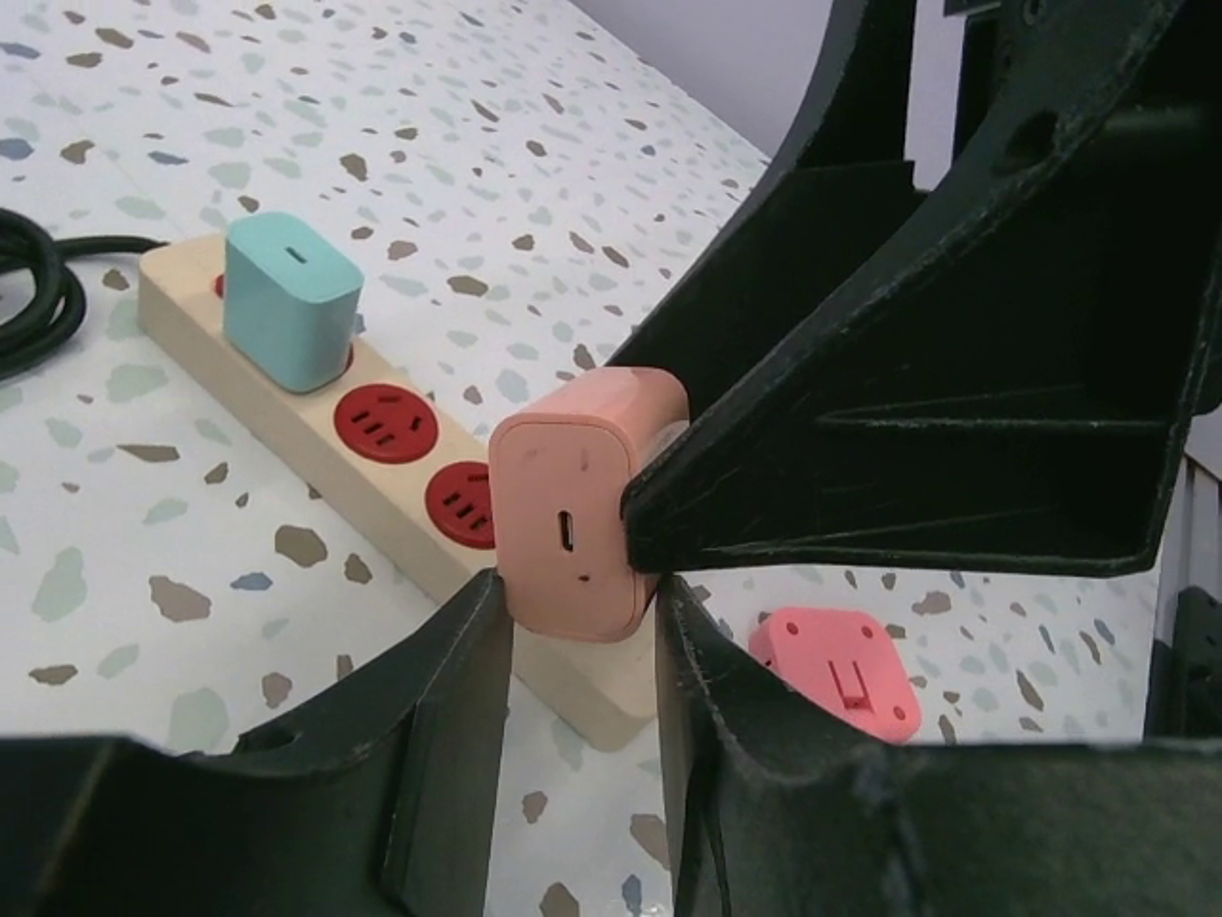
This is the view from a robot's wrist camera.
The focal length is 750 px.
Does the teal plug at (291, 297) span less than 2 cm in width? nope
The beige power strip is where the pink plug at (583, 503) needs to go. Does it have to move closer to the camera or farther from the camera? farther
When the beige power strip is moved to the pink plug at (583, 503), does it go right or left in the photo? right
